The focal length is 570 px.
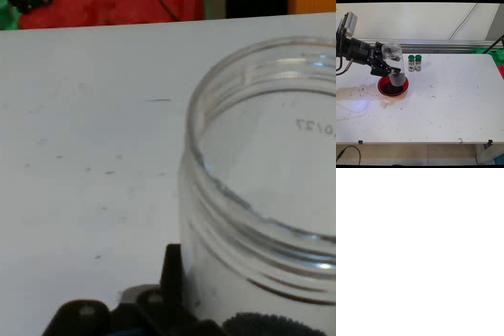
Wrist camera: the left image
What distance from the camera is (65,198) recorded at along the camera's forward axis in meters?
0.573

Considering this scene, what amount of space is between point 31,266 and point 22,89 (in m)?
0.271

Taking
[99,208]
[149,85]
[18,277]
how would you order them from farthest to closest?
1. [149,85]
2. [99,208]
3. [18,277]

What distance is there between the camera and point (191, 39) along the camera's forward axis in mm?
746

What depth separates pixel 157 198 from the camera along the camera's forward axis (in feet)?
1.834

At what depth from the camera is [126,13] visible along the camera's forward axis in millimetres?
893

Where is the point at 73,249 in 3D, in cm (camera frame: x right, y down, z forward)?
(-8.7, 7.5, 52.8)

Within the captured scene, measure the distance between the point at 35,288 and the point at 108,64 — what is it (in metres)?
0.329

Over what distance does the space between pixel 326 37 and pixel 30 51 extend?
1.257ft

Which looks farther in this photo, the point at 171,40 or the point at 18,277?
the point at 171,40

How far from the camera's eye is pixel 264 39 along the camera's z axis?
28.66 inches

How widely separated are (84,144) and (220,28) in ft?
0.846

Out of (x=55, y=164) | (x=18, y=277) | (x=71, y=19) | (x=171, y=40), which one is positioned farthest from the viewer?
(x=71, y=19)

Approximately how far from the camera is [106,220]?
54.8 centimetres

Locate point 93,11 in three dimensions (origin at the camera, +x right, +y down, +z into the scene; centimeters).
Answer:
(-12.2, -25.6, 93.9)

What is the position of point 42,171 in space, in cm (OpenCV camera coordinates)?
(-13.2, 0.4, 60.3)

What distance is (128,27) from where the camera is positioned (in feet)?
2.565

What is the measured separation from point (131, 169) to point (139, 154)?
0.021 metres

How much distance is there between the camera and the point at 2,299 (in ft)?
1.634

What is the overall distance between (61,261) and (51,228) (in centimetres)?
4.2

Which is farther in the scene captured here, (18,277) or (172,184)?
(172,184)

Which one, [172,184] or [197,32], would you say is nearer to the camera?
[172,184]

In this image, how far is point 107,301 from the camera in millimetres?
484
